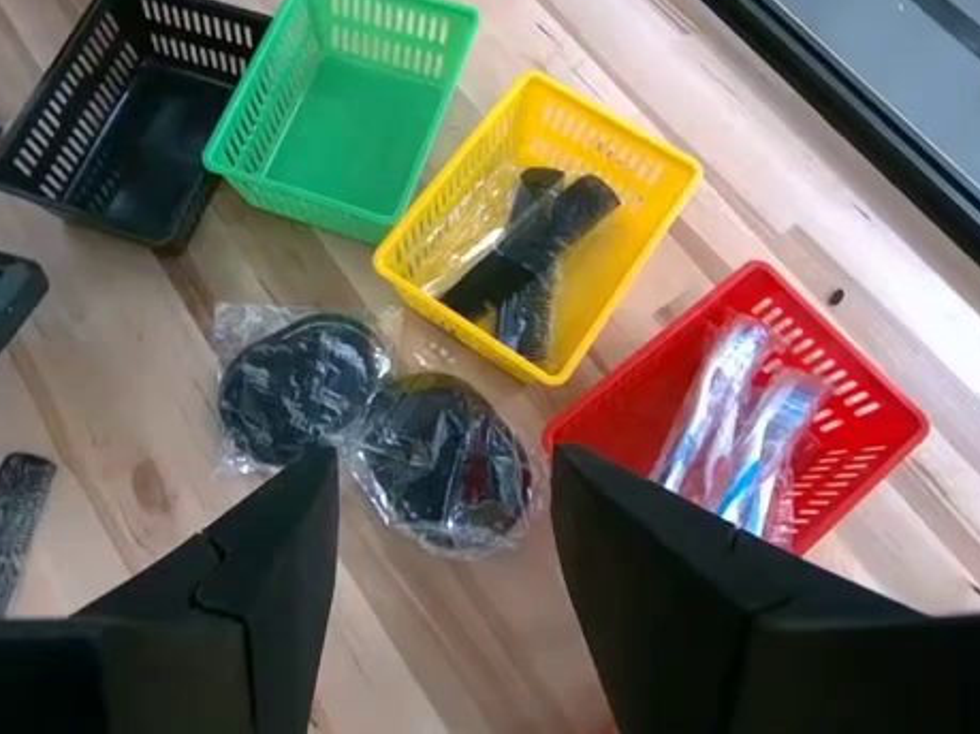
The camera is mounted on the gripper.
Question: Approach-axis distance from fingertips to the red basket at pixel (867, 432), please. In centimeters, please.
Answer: 21.1 cm

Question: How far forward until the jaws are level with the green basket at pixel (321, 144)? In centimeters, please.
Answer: 36.0 cm

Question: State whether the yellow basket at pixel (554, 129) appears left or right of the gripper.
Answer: Right

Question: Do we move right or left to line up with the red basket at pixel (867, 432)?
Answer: Right

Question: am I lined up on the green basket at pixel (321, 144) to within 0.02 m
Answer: No

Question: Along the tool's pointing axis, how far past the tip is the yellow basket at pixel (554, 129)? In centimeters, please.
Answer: 32.6 cm

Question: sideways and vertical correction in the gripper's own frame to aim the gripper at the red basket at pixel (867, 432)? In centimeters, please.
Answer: Right by 22.8 cm and down by 10.2 cm

